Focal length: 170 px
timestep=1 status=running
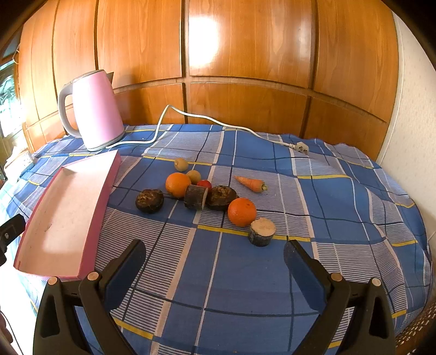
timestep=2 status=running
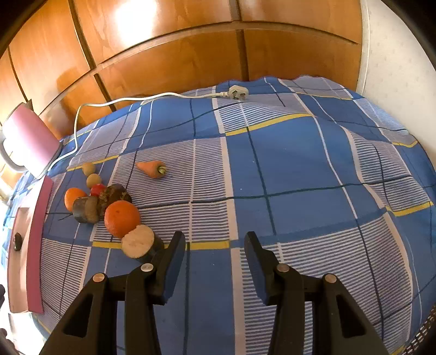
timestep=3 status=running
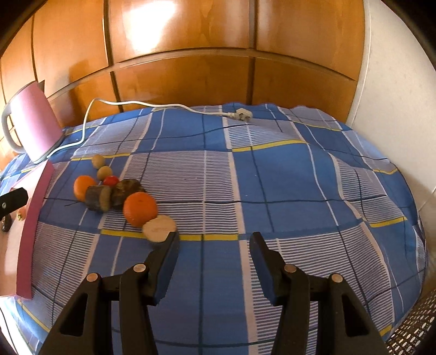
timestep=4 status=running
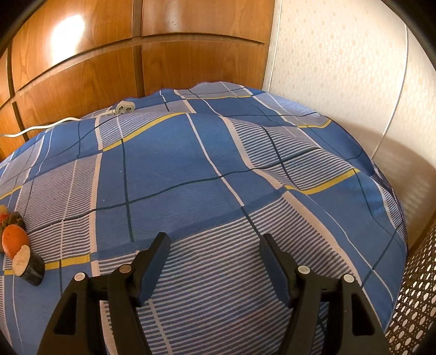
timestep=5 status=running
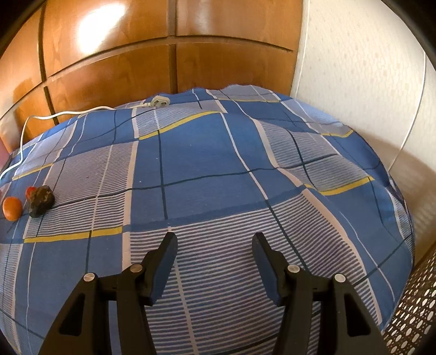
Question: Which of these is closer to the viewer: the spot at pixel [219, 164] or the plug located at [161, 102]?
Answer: The spot at pixel [219, 164]

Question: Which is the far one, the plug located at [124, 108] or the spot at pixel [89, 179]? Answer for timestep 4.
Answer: The plug located at [124, 108]

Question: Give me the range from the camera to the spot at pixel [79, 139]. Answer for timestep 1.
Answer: 50.3 centimetres

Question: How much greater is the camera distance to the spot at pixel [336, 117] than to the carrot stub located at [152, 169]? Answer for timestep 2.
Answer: 3.5 centimetres

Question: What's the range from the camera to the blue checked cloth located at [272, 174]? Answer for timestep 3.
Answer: 23.1 centimetres

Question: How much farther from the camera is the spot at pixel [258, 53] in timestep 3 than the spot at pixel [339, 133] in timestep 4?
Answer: 4.7 centimetres

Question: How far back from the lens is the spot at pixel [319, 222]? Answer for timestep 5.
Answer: 12.2 centimetres

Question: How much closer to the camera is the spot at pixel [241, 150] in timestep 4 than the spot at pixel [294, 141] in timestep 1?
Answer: 25.2 centimetres

